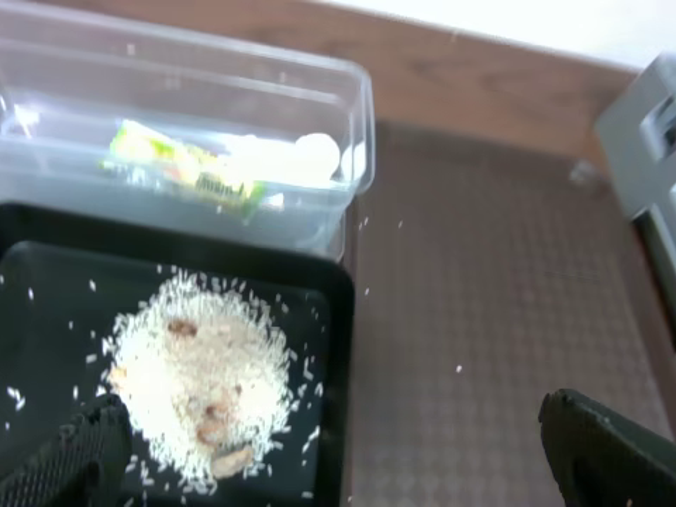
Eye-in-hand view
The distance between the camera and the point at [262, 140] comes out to 0.440 meters.
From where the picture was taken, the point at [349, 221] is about 0.419 meters away.
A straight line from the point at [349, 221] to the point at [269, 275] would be 0.097 meters long.
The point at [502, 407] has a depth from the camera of 0.358 meters.
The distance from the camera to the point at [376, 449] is 0.323 meters.
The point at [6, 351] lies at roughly 0.303 meters from the camera.
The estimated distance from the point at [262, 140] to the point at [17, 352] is 0.265 meters.
